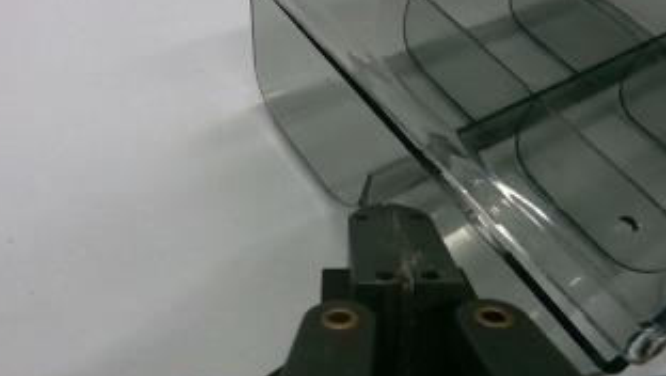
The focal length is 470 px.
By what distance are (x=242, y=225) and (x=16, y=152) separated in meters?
0.076

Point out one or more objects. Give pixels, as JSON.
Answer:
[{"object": "box", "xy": [536, 114]}]

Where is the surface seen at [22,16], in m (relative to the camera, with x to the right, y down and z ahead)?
(-0.119, -0.066, 0.185)

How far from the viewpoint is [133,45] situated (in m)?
0.183

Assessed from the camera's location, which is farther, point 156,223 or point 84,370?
point 156,223

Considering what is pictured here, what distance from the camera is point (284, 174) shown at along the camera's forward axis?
15.7cm

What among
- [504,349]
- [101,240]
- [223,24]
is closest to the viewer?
[504,349]

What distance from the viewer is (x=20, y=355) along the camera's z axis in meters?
0.115

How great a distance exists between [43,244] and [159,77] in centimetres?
7.3

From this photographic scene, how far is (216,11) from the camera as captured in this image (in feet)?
0.661

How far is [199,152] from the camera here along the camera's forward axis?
0.517 ft

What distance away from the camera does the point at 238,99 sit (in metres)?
0.174

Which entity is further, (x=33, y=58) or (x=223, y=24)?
(x=223, y=24)

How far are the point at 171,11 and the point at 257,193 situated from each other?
3.83 inches

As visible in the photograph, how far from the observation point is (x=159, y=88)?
0.564ft

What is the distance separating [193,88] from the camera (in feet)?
0.571

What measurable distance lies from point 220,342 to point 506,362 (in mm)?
85

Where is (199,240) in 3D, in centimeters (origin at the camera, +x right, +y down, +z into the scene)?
(-4.0, 1.6, 13.9)
